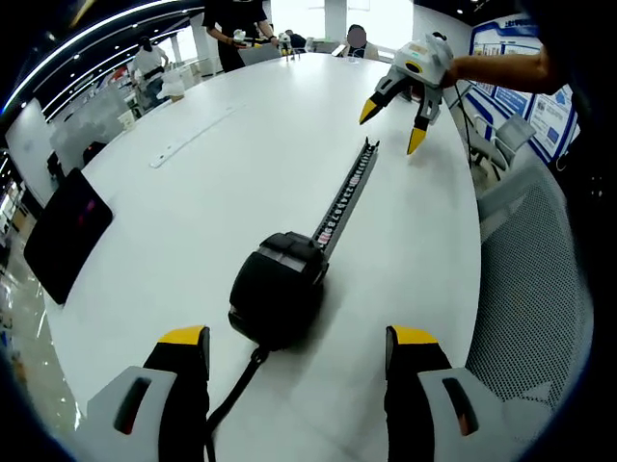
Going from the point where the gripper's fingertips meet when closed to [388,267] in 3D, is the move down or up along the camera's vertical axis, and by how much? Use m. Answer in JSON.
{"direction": "up", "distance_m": 0.023}

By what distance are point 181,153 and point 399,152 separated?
1.450 feet

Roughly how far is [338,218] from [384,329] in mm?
134

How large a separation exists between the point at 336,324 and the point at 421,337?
10.9 centimetres

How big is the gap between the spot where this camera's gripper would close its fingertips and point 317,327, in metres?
0.072

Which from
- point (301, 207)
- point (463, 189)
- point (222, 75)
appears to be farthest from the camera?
point (222, 75)

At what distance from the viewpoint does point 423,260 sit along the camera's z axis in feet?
0.701

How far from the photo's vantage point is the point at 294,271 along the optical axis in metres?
0.117

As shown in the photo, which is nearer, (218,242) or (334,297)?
(334,297)

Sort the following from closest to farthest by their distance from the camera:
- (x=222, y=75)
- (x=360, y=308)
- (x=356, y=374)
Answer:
1. (x=356, y=374)
2. (x=360, y=308)
3. (x=222, y=75)

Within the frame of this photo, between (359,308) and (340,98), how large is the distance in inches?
22.33

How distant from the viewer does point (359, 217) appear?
0.249m

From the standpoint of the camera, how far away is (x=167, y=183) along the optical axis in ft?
0.987

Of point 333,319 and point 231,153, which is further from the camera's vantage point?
point 231,153

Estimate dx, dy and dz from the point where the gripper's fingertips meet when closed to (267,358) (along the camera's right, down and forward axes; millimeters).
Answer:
(-36, 56, 47)

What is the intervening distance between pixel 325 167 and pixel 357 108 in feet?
0.982

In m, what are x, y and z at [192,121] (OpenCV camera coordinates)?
(-0.313, -0.324, 0.451)

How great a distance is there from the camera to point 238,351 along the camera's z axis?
0.541ft

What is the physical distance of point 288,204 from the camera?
0.261 metres

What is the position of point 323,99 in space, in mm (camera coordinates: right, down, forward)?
(59, -387, 484)

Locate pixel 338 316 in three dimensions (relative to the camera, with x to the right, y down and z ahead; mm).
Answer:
(35, 78, 186)

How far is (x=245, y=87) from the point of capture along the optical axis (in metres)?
0.614

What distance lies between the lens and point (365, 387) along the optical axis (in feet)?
0.478

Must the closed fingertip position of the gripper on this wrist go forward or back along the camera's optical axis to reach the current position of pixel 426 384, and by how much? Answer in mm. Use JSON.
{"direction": "back", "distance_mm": 66}

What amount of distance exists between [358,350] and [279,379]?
79mm

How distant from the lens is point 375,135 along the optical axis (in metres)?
0.366

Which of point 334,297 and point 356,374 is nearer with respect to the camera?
point 356,374
